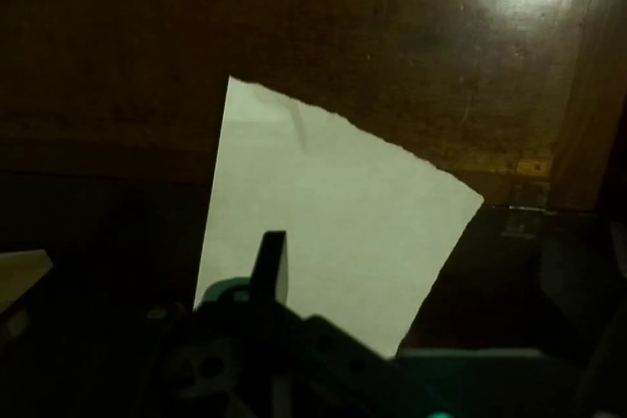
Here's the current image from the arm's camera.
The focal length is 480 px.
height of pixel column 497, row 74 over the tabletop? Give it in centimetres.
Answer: 0.0 centimeters
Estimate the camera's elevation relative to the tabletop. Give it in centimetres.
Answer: 48.4 centimeters
